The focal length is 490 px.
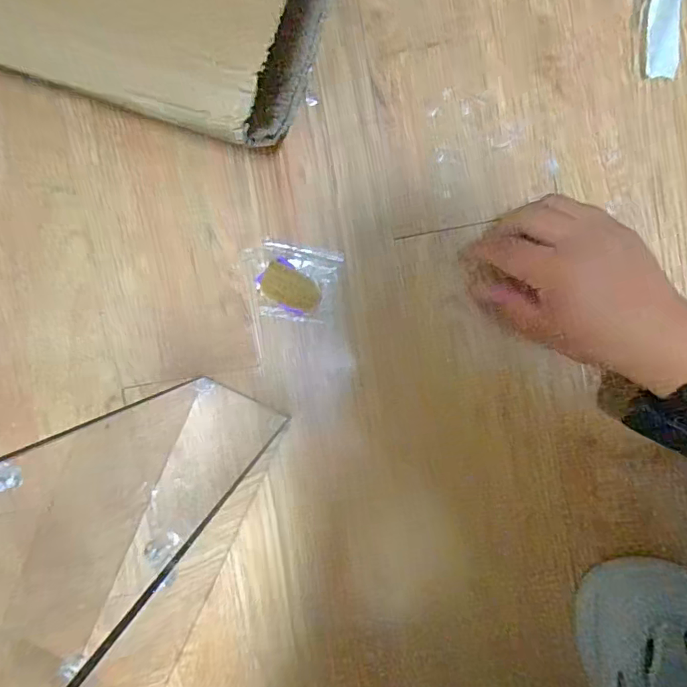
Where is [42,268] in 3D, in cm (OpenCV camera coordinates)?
(-26.1, -6.5, 42.5)

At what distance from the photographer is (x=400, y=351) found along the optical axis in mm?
414

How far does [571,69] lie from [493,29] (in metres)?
0.068

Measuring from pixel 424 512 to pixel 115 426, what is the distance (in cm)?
27.6

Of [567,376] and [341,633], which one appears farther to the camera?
[341,633]

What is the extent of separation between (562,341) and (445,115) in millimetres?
199

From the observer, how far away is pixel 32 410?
0.440m

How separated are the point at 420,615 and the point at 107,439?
0.313 meters

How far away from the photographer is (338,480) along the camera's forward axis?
427 mm

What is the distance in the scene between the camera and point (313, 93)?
398 millimetres

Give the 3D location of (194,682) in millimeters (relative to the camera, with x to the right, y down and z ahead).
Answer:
(-136, 309, 448)

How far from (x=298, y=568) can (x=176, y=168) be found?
1.179 feet

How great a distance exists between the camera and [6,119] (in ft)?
1.366

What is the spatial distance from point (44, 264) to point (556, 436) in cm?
45.8

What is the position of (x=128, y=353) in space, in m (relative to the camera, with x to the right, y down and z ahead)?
(-0.188, 0.009, 0.430)

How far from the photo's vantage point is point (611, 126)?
0.379m

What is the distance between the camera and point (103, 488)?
438mm

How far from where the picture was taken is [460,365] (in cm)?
40.7

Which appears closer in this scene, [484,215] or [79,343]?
[484,215]

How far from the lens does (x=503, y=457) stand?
40.8cm

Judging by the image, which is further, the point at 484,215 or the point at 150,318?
the point at 150,318
